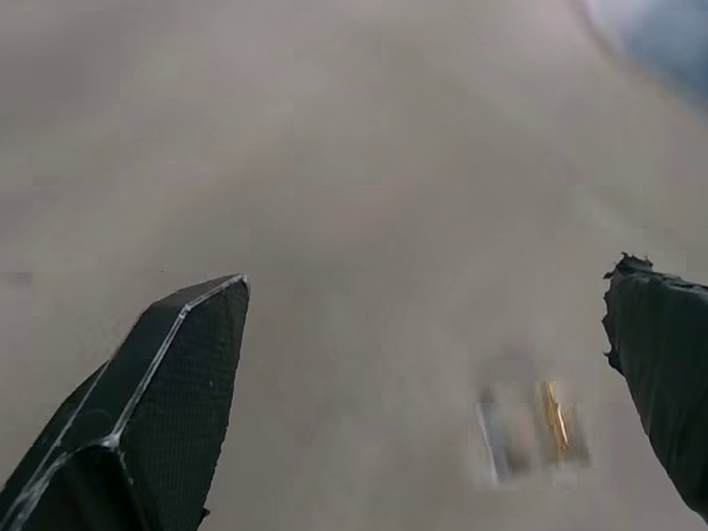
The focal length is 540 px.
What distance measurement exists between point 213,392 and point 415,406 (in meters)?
0.122

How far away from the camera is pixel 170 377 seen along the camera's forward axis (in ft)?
0.231

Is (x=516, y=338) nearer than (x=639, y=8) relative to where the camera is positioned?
Yes

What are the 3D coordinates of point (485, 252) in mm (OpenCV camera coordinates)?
(57, -6, 233)

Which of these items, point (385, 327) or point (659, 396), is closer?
point (659, 396)

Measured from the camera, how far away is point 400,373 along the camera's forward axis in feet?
0.655

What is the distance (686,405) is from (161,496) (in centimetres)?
7.2

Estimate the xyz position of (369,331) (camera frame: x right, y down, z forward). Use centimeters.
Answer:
(0.6, 2.5, 20.7)

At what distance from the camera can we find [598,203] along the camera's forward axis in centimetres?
25.6

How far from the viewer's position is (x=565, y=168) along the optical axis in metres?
0.266

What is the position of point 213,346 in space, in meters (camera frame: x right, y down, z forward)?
(-0.022, 0.013, 0.086)

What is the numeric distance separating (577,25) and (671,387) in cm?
31.9

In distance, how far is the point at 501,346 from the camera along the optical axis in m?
0.209

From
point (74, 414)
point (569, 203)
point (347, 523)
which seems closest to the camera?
point (74, 414)

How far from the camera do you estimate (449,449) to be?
18.7 centimetres

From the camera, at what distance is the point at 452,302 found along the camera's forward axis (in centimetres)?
21.8

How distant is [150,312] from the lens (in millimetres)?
78

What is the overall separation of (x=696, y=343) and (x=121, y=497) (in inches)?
3.01

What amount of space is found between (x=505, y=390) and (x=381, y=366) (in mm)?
47

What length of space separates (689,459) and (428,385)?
127mm

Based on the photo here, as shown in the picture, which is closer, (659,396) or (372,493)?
(659,396)

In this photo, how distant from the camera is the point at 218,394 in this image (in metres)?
0.087

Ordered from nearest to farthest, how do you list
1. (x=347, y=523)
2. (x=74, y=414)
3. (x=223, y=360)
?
1. (x=74, y=414)
2. (x=223, y=360)
3. (x=347, y=523)
